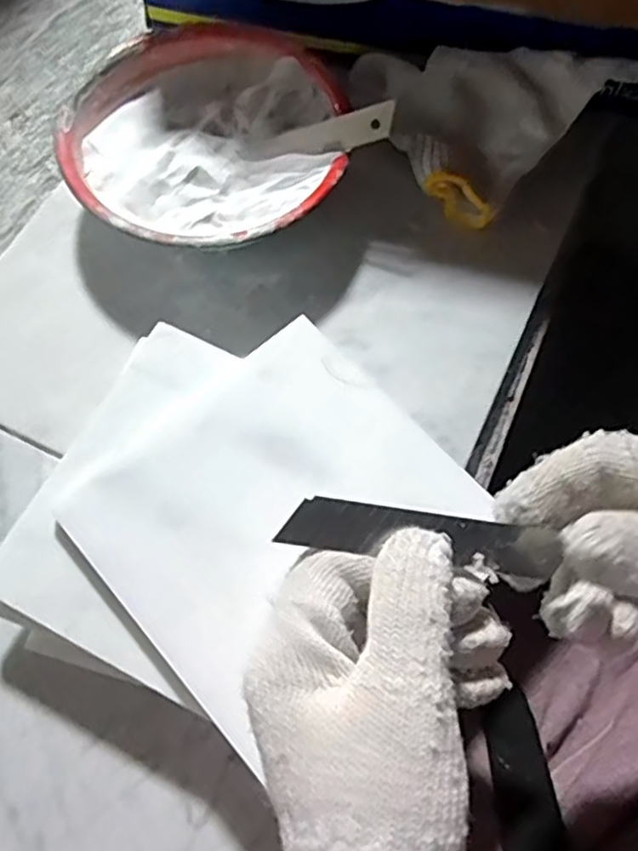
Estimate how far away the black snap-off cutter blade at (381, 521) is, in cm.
23.3
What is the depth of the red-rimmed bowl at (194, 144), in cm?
41.4
